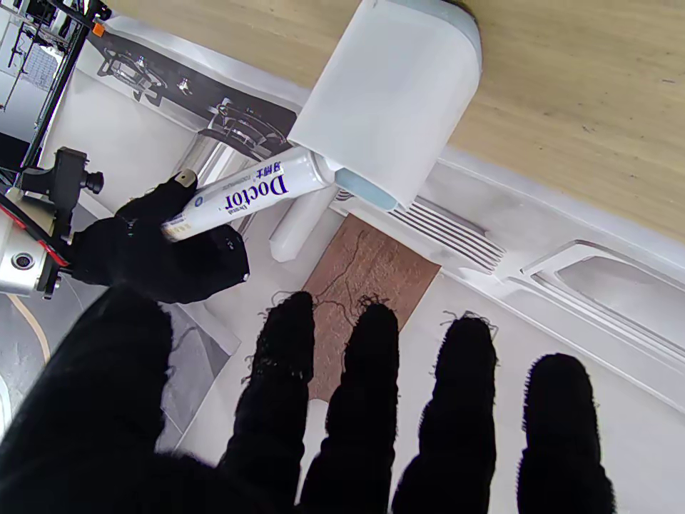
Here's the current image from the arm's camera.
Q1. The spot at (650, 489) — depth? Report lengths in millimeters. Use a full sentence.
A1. Along the camera's viewing axis, the spot at (650, 489) is 429 mm out.

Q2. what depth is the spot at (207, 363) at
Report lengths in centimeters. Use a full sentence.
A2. Along the camera's viewing axis, the spot at (207, 363) is 65.3 cm out.

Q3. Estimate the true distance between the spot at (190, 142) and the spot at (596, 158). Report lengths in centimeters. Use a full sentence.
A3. The actual distance between the spot at (190, 142) and the spot at (596, 158) is close to 69.2 cm.

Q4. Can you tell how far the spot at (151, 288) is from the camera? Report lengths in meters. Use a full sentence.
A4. In camera coordinates, the spot at (151, 288) has a depth of 0.322 m.

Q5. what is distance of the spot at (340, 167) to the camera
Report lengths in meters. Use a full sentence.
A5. The camera sees the spot at (340, 167) at a depth of 0.264 m.

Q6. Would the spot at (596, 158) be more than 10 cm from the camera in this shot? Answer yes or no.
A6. yes

